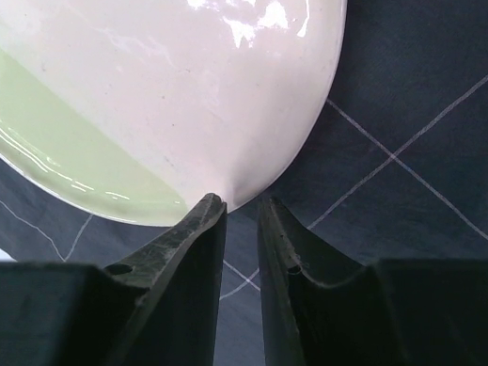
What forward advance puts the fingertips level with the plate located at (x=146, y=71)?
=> 3.6 centimeters.
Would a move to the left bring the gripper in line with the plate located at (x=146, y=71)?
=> Yes.
